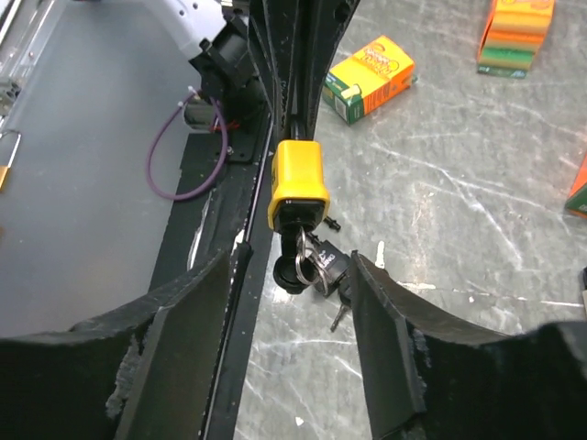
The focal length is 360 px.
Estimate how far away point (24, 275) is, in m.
0.528
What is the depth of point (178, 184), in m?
0.544
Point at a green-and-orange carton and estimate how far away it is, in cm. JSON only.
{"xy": [363, 82], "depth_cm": 50.6}
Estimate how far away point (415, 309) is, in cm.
8.7
